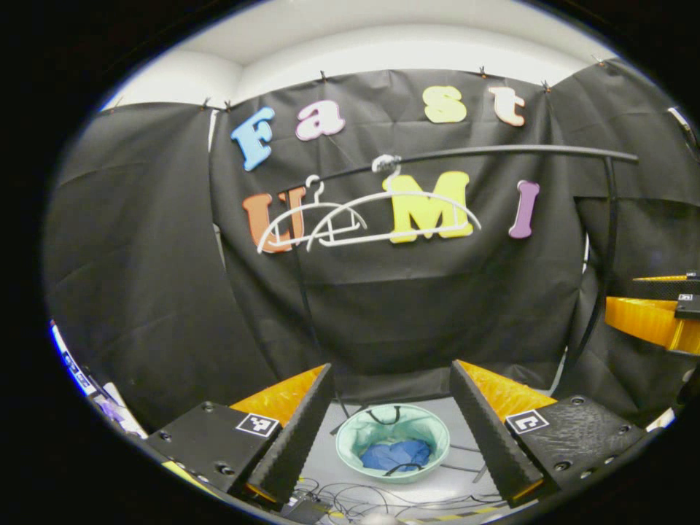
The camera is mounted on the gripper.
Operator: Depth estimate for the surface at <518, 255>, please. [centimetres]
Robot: Approx. 74.4 cm.
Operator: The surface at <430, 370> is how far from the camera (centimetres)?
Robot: Approx. 100.1 cm.
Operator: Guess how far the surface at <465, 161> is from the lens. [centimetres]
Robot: Approx. 73.6 cm.
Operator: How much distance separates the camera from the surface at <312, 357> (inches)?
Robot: Approx. 43.3 in.
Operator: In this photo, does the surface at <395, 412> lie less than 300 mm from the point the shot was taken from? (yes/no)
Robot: No.
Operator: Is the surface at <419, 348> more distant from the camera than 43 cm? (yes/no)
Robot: Yes.
